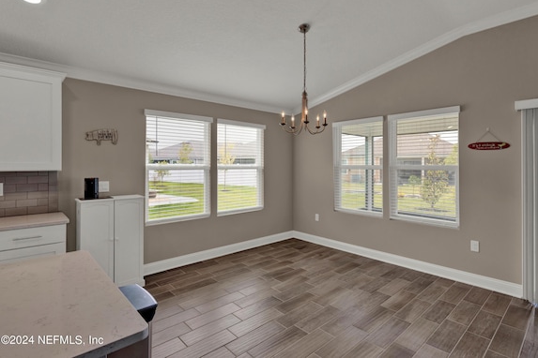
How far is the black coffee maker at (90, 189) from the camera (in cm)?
336.1
